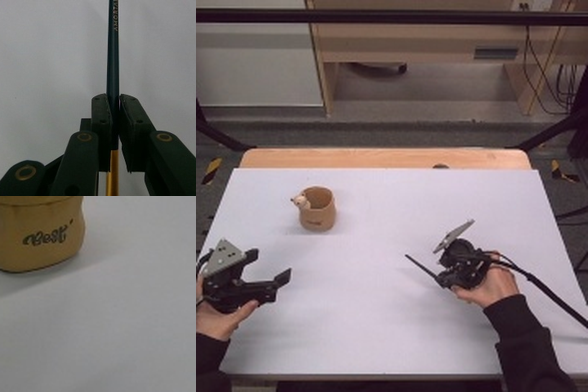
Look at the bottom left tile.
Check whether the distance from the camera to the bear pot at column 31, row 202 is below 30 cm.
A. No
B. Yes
B

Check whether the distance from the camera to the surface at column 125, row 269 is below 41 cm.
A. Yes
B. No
A

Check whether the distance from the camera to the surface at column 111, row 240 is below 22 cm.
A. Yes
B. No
B

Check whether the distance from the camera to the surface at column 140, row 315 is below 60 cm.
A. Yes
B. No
A

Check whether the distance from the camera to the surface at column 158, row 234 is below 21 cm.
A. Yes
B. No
B

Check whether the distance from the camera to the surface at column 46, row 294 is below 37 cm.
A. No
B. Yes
B

